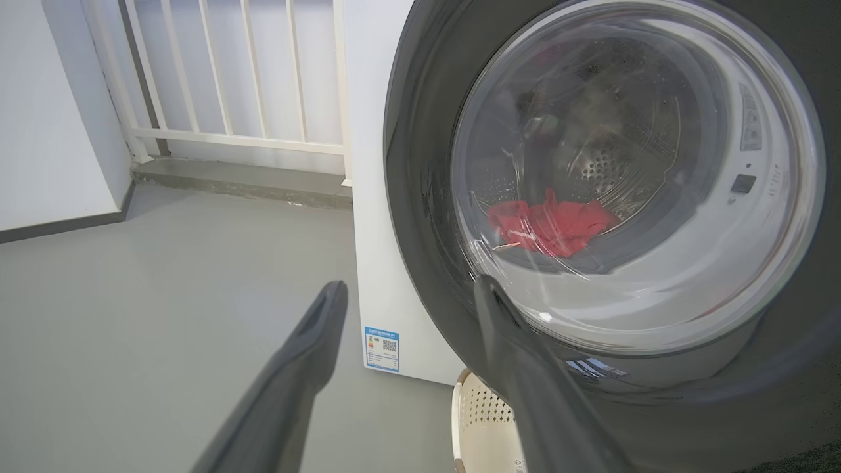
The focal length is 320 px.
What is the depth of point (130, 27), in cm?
99.8
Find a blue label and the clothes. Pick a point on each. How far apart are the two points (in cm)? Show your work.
Blue label: at (383, 349), depth ~ 56.0 cm
Clothes: at (552, 227), depth ~ 44.7 cm
Gap in the image plane ~ 32.4 cm
Depth gap = 56.0 - 44.7 = 11.3 cm
Distance = sqrt(gap in the image plane**2 + depth gap**2) = sqrt(32.4**2 + 11.3**2) = 34.3 cm
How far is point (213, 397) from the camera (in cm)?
53.7
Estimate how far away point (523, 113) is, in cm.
38.2
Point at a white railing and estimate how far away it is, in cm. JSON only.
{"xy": [253, 72], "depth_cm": 101.1}
